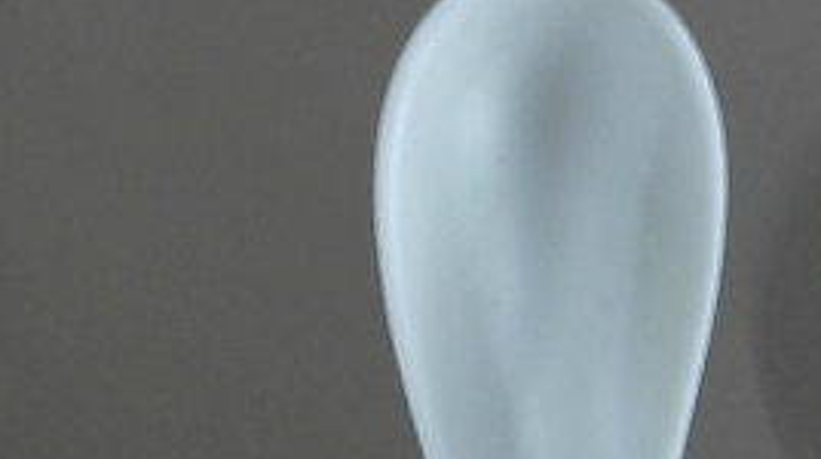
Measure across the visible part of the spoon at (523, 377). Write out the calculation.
True span: about 4.2 cm
Edges: (402, 377), (699, 377)
Span in pixels = 699 - 402 = 297 px
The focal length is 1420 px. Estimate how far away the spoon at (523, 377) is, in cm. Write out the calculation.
Distance from the camera = focal length * true span / span in pixels = 1420 * 4.2 / 297 = 20.1 cm
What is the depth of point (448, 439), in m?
0.180
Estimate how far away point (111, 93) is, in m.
0.339
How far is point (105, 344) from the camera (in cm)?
33.2
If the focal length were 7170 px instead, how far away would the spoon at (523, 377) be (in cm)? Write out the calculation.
Distance from the camera = focal length * true span / span in pixels = 7170 * 4.2 / 297 = 101.4 cm
